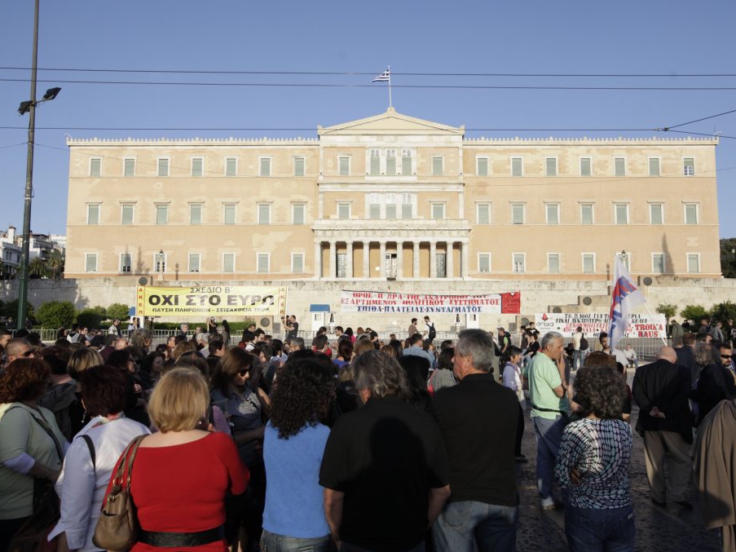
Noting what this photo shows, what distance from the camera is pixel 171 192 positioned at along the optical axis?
45.0 meters

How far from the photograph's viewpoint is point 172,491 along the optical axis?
2.96 meters

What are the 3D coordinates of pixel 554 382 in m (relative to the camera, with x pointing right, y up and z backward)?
(1.85, -1.06, -6.45)

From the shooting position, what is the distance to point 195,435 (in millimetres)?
3080

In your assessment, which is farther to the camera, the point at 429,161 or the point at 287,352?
the point at 429,161

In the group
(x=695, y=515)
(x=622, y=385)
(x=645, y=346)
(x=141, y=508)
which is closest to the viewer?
(x=141, y=508)

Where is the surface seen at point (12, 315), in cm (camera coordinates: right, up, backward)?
(-1844, -207, -3452)

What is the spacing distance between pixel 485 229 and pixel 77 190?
91.4 feet

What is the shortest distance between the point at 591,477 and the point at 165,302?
18176mm

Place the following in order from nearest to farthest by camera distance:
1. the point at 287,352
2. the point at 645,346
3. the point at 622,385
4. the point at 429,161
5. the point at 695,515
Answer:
the point at 622,385
the point at 695,515
the point at 287,352
the point at 645,346
the point at 429,161

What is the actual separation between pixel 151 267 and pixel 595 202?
30.4 meters

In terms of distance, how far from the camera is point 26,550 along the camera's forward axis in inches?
132

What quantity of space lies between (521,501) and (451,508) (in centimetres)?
310

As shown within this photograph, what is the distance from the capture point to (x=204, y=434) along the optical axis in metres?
3.09

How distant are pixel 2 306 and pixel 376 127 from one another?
24.9m

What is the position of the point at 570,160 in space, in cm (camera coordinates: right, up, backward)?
(1387, 794, -4463)

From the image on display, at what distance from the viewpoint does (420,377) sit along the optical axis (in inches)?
204

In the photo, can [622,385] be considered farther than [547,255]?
No

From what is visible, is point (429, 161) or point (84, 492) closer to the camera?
point (84, 492)

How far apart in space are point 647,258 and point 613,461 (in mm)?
43882

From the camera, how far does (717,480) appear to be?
3.46m

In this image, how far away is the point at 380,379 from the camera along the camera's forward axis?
328 centimetres

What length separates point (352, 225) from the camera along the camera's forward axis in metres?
42.8
